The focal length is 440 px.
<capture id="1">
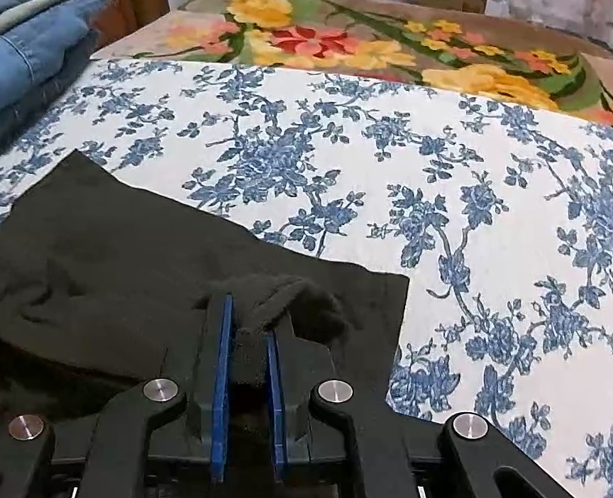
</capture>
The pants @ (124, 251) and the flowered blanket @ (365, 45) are 0.951 m apart.
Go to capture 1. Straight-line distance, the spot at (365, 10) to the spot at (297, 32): 0.266 m.
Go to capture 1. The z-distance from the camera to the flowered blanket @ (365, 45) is 0.989 m.
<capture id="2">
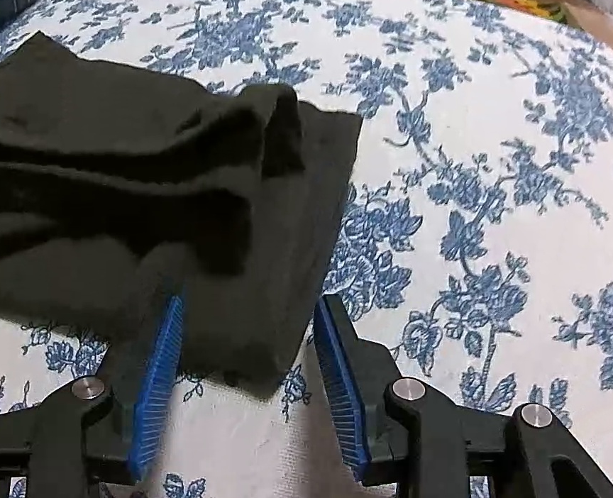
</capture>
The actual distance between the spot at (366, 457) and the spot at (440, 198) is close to 0.130 m.
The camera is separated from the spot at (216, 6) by 0.284 m.
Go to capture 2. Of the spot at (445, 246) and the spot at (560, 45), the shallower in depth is the spot at (445, 246).
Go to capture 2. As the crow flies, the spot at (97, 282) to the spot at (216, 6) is 0.239 m.
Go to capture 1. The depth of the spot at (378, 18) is 1.114 m.
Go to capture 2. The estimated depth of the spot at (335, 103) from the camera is 0.213 m.
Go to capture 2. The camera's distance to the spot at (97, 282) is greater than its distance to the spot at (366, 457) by 0.067 m.
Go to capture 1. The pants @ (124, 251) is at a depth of 0.209 m.
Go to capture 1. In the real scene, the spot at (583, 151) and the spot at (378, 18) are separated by 1.008 m, point to point.
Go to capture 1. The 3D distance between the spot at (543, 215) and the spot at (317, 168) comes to 0.144 m.
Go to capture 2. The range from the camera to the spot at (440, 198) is 0.179 m.
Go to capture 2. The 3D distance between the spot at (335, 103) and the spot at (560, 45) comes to 0.201 m.
